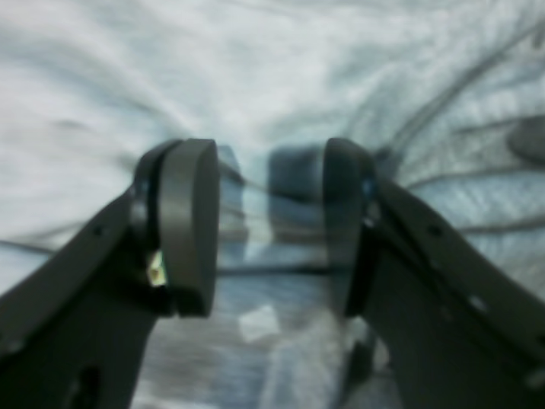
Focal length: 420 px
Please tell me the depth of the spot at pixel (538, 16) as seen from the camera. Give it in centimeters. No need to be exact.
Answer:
11 cm.
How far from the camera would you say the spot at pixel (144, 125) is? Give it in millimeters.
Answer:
125 mm.
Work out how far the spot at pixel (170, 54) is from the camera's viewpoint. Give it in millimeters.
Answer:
121 mm.
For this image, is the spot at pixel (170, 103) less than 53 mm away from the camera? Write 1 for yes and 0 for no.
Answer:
0
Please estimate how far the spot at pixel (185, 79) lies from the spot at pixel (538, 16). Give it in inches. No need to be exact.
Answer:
4 in.
